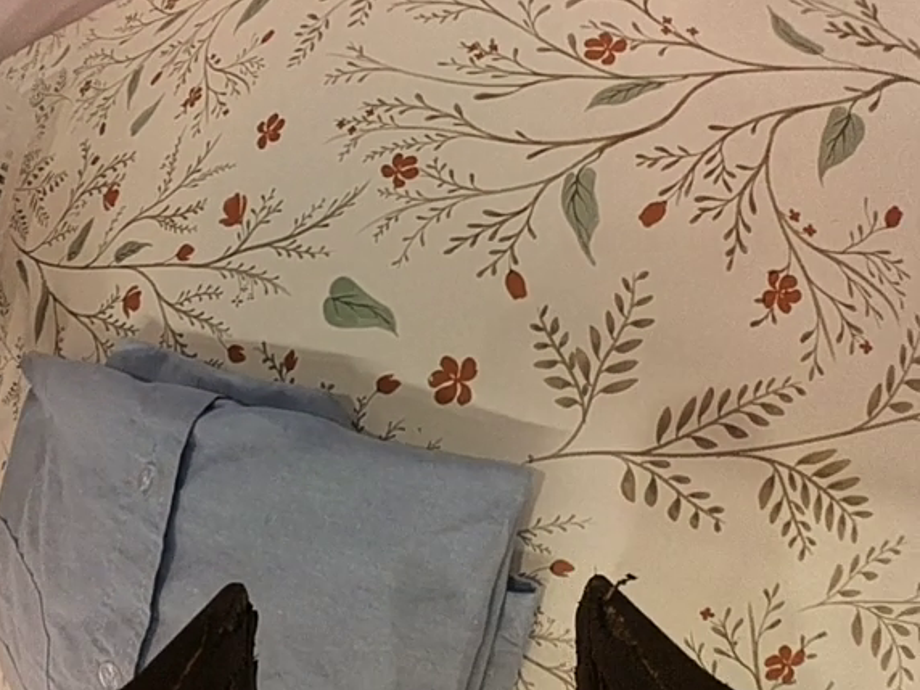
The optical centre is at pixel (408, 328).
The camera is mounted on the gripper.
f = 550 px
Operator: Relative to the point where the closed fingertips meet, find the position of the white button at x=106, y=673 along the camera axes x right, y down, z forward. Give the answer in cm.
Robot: (-12.2, 8.5, 7.3)
